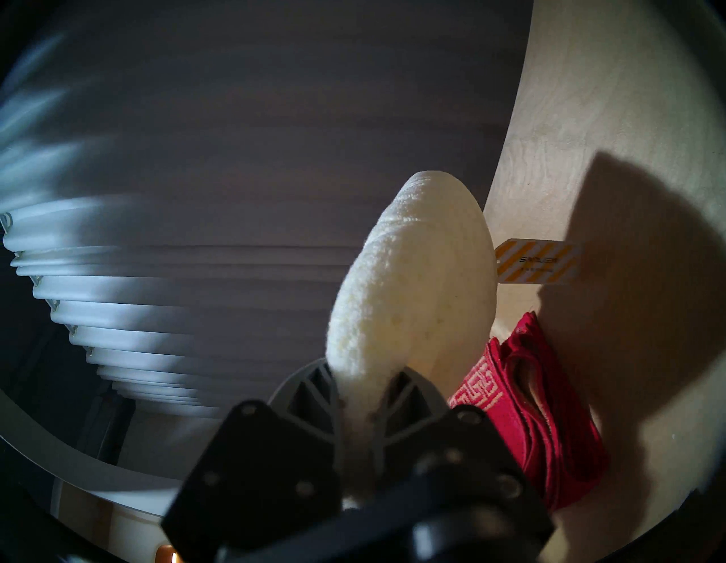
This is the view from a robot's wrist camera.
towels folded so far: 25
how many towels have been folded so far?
25 towels
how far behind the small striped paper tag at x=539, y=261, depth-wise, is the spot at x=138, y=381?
158.0 cm
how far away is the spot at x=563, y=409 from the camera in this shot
20.7 cm
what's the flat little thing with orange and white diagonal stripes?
a small striped tag or label
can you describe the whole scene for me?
a black gripper is holding up a soft, cream-coloured fuzzy item in front of a light wooden surface. a folded red cloth with a pale pattern and a small striped tag are on the wood, with a big dark shadow beside them. on the other side there's a pale ridged covering that looks like a blind or curtain, mostly in shade.
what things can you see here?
a black gripper holding something soft and cream-coloured, a folded red cloth, a striped tag, a wooden surface and a pale ridged blind or curtain.
